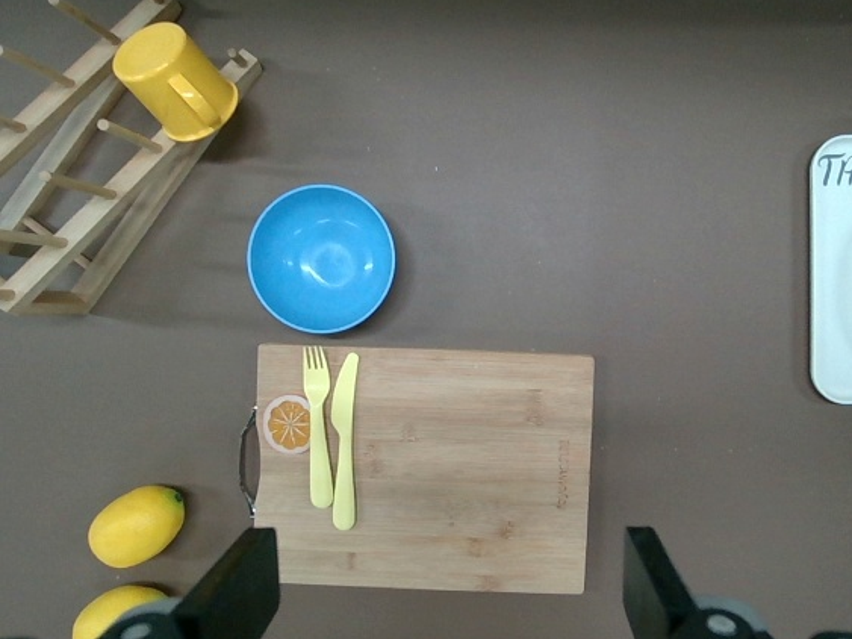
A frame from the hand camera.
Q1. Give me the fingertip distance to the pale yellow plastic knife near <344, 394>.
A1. About 0.430 m.

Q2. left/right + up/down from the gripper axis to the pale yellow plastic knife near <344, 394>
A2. 0.132 m to the left, 0.048 m down.

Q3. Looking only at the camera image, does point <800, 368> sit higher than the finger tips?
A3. Yes.

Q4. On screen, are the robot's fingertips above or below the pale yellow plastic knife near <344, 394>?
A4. Below.

